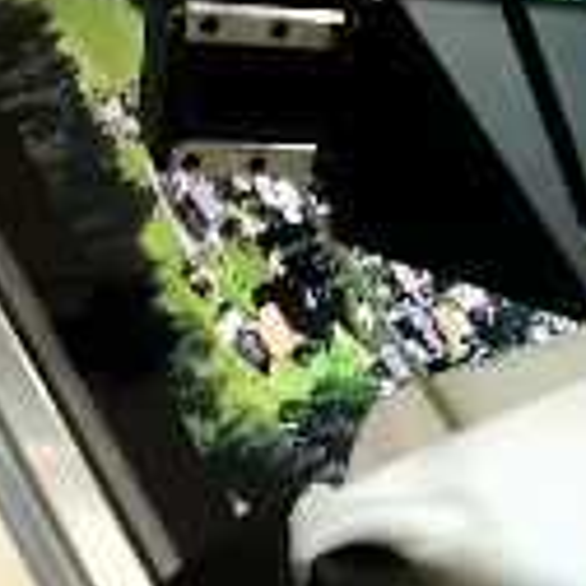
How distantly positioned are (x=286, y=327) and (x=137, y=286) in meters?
0.072

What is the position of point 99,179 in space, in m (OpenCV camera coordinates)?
(-0.084, -0.050, 0.464)

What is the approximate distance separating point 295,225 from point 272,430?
97 mm

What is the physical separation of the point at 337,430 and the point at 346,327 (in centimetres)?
4.9

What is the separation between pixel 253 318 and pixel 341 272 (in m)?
0.053

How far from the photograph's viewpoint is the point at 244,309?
0.477m

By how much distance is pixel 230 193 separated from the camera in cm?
48.9

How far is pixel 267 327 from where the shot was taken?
48.0cm

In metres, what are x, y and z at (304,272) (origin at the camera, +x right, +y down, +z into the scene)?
(0.005, -0.010, 0.494)

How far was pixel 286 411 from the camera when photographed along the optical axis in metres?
0.475

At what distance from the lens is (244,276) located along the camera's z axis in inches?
18.91

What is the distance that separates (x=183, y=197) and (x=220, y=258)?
3.2 cm

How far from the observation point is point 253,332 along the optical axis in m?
0.477

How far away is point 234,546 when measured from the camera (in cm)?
14.0

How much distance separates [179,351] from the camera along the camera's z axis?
45.6 cm

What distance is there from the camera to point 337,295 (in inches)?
19.67

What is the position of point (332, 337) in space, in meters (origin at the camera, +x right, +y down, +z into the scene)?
(0.018, 0.020, 0.495)
